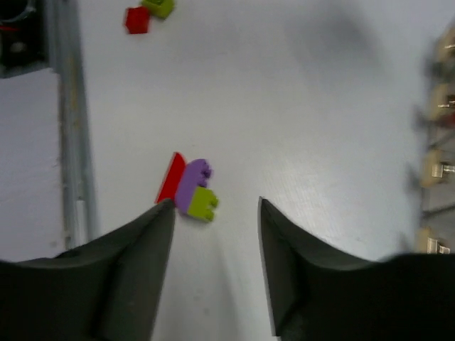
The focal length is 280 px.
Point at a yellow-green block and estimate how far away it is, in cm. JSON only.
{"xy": [204, 200], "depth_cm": 29.7}
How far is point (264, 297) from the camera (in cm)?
28.9
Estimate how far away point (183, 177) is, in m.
0.307
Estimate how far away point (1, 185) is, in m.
0.356
